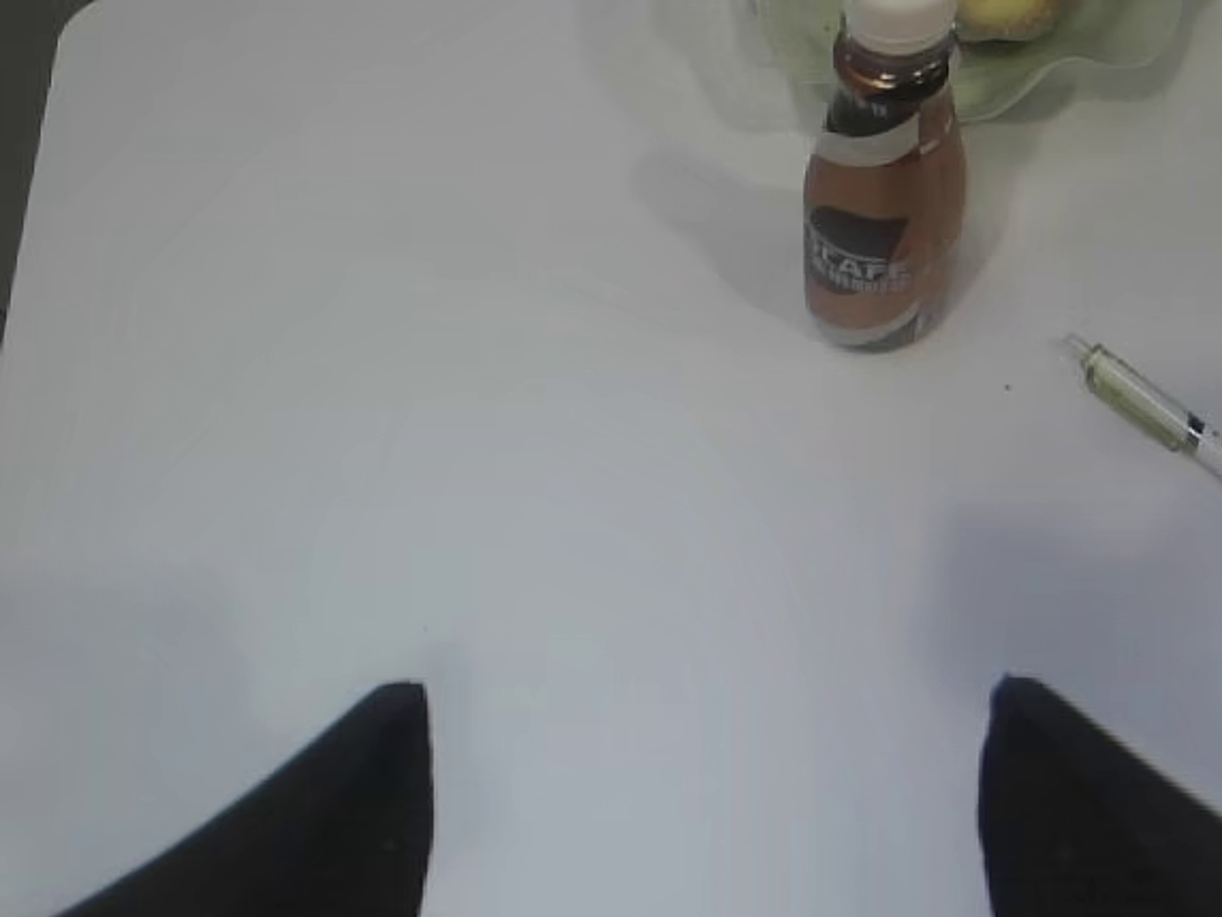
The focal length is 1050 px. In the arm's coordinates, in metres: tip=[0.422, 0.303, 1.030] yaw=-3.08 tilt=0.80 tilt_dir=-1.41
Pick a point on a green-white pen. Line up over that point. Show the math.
Green-white pen: at (1114, 379)
Spot straight below the gripper: (768, 892)
Gap right in the image ≈ 0.138 m
Gap up in the image ≈ 0.185 m
Image right, in the arm's axes = (cos(yaw), sin(yaw)) = (cos(-3.08), sin(-3.08)) = (-0.998, -0.062)
Image up, in the arm's axes = (-sin(yaw), cos(yaw)) = (0.062, -0.998)
Move = gap right × image right + gap up × image up = 0.138 × (-0.998, -0.062) + 0.185 × (0.062, -0.998) = (-0.126, -0.193) m
New position = tip + move = (0.422, 0.303) + (-0.126, -0.193) = (0.296, 0.110) m
Distance to move = √((-0.126)² + (-0.193)²) = 0.230 m
Already lined up (within 0.02 m)? 0.230 ≥ 0.02, so no
